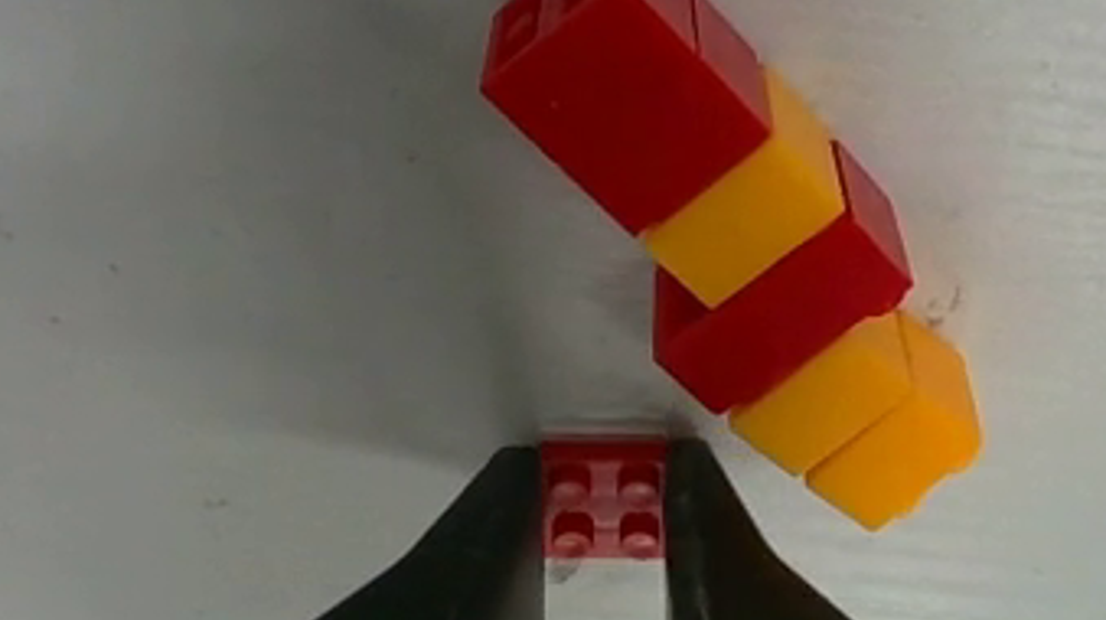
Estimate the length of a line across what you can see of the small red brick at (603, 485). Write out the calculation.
Real size ≈ 1.4 cm
Opposite edges: (603, 438), (603, 559)
Size in the image = 559 − 438 = 121 px
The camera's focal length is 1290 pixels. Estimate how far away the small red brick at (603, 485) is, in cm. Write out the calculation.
Depth = focal length × real size ÷ size in the image = 1290 × 1.4 ÷ 121 = 14.9 cm
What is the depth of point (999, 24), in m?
0.12
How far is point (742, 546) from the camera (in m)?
0.11
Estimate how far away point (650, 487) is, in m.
0.15
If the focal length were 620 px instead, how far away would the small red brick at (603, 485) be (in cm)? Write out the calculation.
Depth = focal length × real size ÷ size in the image = 620 × 1.4 ÷ 121 = 7.2 cm
